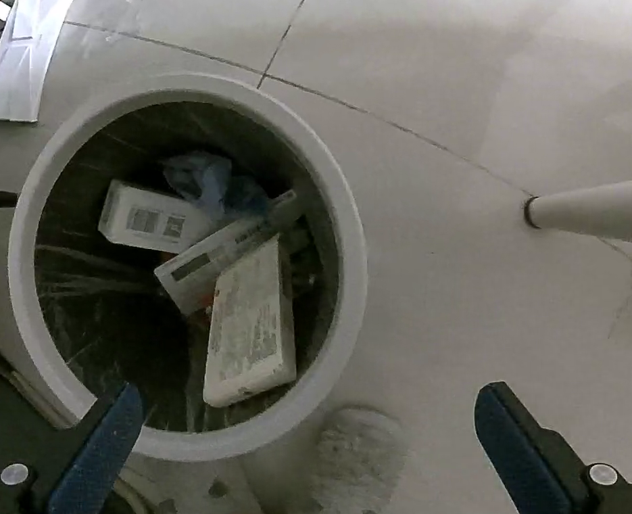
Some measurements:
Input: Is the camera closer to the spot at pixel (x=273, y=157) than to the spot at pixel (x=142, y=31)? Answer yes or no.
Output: Yes.
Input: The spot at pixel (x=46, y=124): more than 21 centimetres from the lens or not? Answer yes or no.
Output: Yes.
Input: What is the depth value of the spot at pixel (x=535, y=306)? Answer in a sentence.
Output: The camera sees the spot at pixel (x=535, y=306) at a depth of 48.1 centimetres.
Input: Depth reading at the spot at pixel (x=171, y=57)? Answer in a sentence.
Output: The estimated depth of the spot at pixel (x=171, y=57) from the camera is 47.2 centimetres.
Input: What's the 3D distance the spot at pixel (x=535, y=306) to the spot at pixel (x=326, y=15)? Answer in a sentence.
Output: As the crow flies, the spot at pixel (x=535, y=306) to the spot at pixel (x=326, y=15) is 45.2 centimetres.
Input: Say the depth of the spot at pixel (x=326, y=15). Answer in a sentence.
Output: The distance from the camera to the spot at pixel (x=326, y=15) is 46.6 centimetres.
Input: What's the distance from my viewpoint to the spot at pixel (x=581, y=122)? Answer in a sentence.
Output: The picture puts the spot at pixel (x=581, y=122) at a depth of 46.6 centimetres.
